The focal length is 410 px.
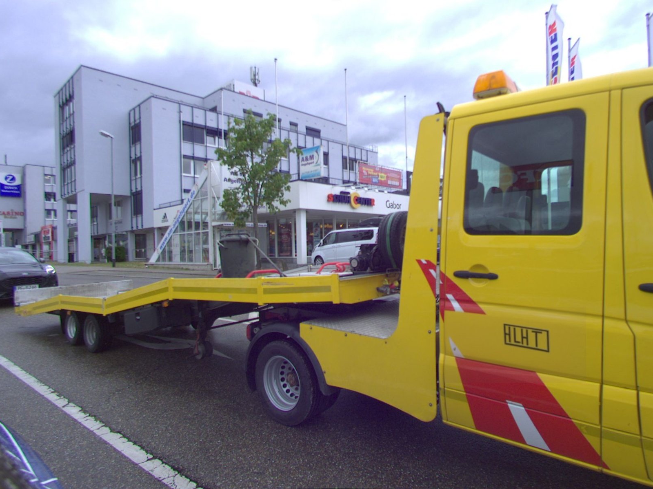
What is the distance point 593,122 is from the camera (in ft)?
6.40

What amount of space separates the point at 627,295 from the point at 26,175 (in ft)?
296

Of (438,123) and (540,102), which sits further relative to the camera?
(438,123)

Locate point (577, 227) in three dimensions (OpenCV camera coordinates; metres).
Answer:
(1.24, -0.08, 1.96)

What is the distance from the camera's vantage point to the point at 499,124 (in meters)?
2.17

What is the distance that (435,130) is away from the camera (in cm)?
255

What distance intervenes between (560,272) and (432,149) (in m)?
1.04

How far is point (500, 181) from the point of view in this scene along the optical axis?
2206 mm

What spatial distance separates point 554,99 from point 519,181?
1.45ft

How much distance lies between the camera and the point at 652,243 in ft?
5.79

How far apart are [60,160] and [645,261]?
162 feet

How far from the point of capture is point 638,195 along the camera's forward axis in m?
1.82

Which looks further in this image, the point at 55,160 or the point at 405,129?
the point at 55,160

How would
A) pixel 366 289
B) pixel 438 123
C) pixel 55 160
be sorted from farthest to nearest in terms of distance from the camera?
pixel 55 160 > pixel 366 289 > pixel 438 123

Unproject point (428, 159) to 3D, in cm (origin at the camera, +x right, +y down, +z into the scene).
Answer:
(65, -52, 255)

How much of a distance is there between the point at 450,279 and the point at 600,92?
1199 millimetres

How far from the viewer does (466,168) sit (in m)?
2.33

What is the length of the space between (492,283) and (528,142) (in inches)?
29.5

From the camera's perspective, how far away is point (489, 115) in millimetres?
2293

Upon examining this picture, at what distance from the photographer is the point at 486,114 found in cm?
230

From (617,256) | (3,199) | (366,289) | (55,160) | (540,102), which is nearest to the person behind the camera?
(617,256)

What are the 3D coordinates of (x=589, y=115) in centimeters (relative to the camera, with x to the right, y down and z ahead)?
(131, -62, 197)

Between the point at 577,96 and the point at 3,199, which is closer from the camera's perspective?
the point at 577,96
